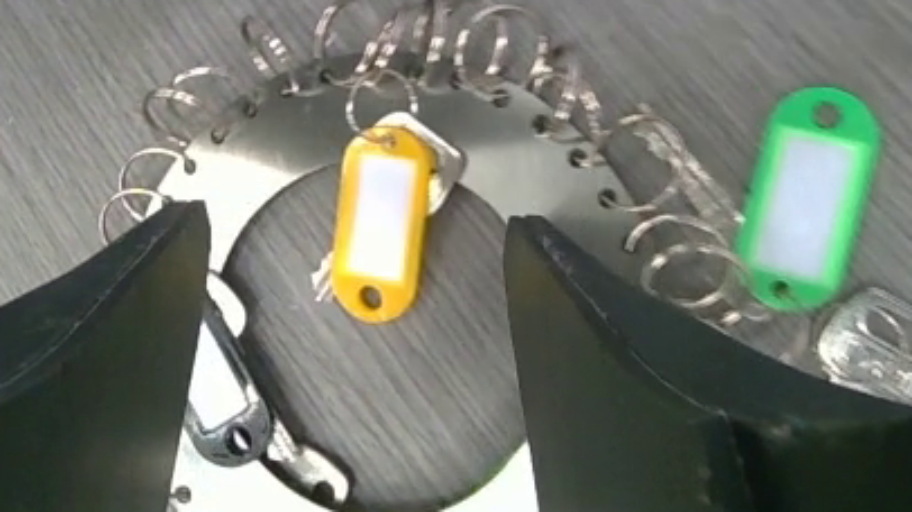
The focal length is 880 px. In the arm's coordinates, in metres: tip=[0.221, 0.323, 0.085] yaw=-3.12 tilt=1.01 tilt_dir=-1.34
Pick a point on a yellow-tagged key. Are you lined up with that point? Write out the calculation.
Yellow-tagged key: pixel (382, 223)
Going straight down, the gripper lands at: (443, 228)
Error right in the image ≈ -0.013 m
Error up in the image ≈ 0.001 m
Image right, in the arm's axes = (cos(yaw), sin(yaw)) = (cos(-3.12), sin(-3.12)) = (-1.000, -0.022)
Image up, in the arm's axes = (-sin(yaw), cos(yaw)) = (0.022, -1.000)
Move = error right × image right + error up × image up = -0.013 × (-1.000, -0.022) + 0.001 × (0.022, -1.000) = (0.013, -0.001) m
Goal = tip + move = (0.221, 0.323) + (0.013, -0.001) = (0.234, 0.322) m
Distance to move = √(0.013² + (-0.001)²) = 0.013 m
Lined up (within 0.02 m)? 0.013 < 0.02, so yes
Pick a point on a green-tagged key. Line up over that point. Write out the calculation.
Green-tagged key: pixel (807, 196)
Going straight down, the gripper lands at: (443, 228)
Error right in the image ≈ 0.079 m
Error up in the image ≈ 0.007 m
Image right, in the arm's axes = (cos(yaw), sin(yaw)) = (cos(-3.12), sin(-3.12)) = (-1.000, -0.022)
Image up, in the arm's axes = (-sin(yaw), cos(yaw)) = (0.022, -1.000)
Move = error right × image right + error up × image up = 0.079 × (-1.000, -0.022) + 0.007 × (0.022, -1.000) = (-0.079, -0.009) m
Goal = tip + move = (0.221, 0.323) + (-0.079, -0.009) = (0.142, 0.314) m
Distance to move = √((-0.079)² + (-0.009)²) = 0.080 m
Already lined up (within 0.02 m)? 0.080 ≥ 0.02, so no
